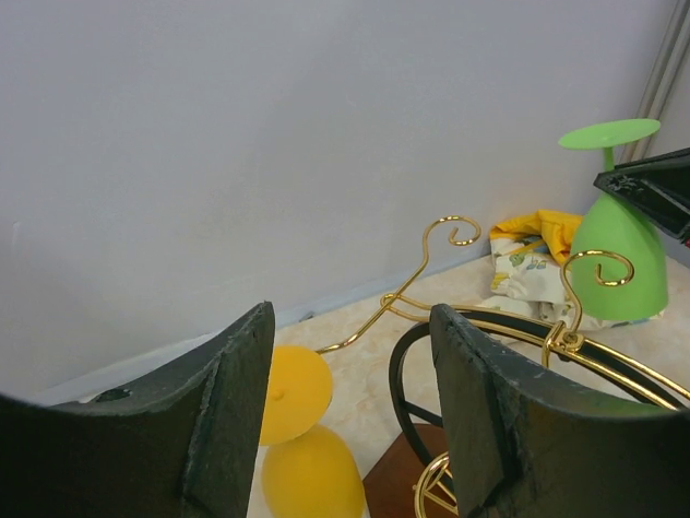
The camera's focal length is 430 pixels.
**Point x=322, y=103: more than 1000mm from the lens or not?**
No.

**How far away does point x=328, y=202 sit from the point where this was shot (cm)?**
60.3cm.

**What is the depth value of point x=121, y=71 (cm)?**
42.1cm.

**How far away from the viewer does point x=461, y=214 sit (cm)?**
71.4cm.

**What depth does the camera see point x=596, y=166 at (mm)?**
777mm.

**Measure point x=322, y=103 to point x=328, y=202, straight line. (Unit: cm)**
13.9cm.

